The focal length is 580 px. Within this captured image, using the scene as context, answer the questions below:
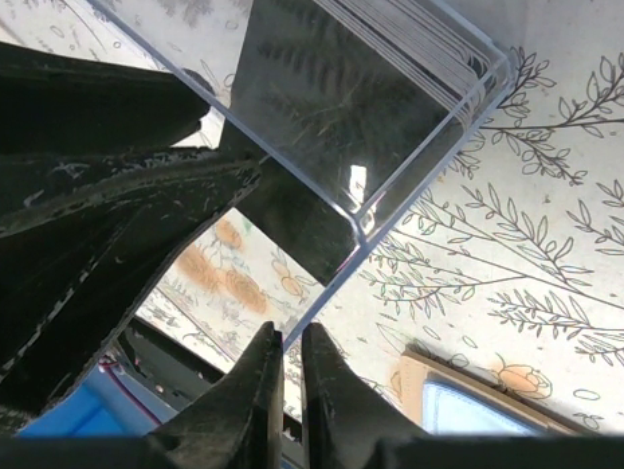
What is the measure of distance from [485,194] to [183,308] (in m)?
0.251

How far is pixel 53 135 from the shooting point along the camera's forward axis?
0.433ft

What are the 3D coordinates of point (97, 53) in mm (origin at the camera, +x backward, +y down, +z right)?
(-239, -74, -88)

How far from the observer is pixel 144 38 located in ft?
0.686

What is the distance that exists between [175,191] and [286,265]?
127mm

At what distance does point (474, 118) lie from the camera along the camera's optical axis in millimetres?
125

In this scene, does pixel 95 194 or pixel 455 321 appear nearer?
pixel 95 194

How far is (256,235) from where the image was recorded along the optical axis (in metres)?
0.250

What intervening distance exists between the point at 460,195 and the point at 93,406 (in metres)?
0.814

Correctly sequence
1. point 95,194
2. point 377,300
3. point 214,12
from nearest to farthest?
1. point 95,194
2. point 214,12
3. point 377,300

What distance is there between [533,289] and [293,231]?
72mm

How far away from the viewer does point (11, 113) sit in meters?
0.122

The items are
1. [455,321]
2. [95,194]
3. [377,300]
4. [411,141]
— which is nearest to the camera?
[95,194]

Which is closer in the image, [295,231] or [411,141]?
[411,141]

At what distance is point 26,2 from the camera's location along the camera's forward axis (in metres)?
0.248

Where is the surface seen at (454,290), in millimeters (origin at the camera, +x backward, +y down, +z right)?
(-191, 19, 46)

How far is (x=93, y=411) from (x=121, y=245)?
0.809m

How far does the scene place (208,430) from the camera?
0.254 ft

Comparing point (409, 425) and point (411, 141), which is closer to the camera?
point (409, 425)

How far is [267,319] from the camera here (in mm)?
296

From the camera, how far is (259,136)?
14.4 centimetres

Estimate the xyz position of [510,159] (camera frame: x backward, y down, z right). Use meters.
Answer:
(-0.146, -0.018, 0.049)

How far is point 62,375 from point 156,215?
4.2 cm
